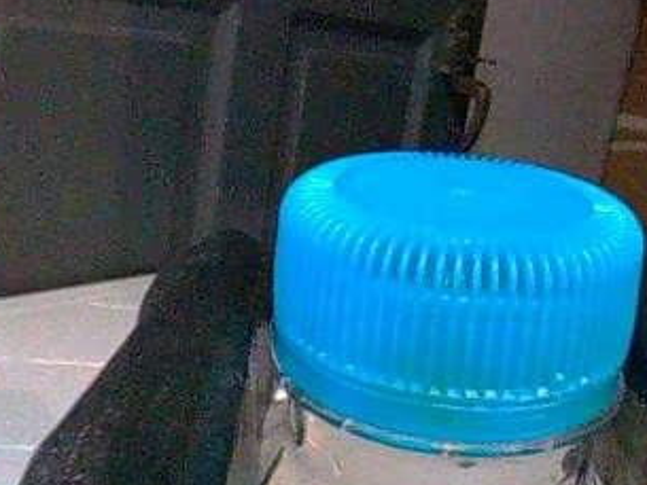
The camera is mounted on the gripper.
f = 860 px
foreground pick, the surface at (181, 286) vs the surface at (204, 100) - The surface at (181, 286).
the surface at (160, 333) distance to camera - 71 millimetres.
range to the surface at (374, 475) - 73 millimetres.
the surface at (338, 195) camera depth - 73 millimetres.
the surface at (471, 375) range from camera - 65 millimetres.
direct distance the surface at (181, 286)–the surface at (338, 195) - 17 millimetres.
